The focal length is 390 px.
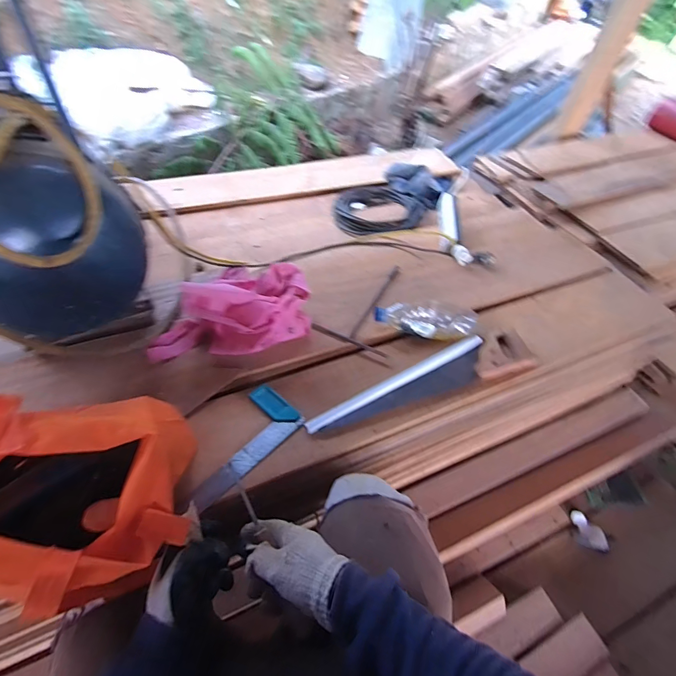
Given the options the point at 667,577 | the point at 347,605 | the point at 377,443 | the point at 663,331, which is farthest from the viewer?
the point at 663,331

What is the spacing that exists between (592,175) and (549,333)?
104.4 cm

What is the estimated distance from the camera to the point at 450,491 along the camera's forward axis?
91.7 centimetres

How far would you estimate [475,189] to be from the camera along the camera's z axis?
145.7cm

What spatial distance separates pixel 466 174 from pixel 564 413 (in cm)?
98.2

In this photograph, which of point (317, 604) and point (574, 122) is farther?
point (574, 122)

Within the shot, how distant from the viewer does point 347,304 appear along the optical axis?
0.897 meters

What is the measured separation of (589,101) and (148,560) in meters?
2.228

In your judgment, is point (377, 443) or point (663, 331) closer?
point (377, 443)

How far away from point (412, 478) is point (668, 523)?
64.9cm

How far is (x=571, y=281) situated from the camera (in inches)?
40.76

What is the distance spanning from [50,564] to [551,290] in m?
1.101

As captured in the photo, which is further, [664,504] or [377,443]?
[664,504]

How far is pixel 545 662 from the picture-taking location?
74.7cm

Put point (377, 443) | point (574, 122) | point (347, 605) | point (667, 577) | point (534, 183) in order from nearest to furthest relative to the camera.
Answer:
point (347, 605) < point (377, 443) < point (667, 577) < point (534, 183) < point (574, 122)

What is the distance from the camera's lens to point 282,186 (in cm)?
138.3

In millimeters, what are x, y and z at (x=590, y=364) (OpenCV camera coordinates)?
(591, 61, 914)

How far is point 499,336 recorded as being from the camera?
34.35 inches

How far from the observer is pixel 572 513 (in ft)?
3.237

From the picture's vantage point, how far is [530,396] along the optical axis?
884mm

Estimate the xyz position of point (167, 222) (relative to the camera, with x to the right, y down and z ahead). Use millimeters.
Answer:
(-480, -324, 1097)

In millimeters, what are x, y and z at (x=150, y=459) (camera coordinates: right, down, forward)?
(-217, 140, 451)

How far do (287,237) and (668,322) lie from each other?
107.7 centimetres
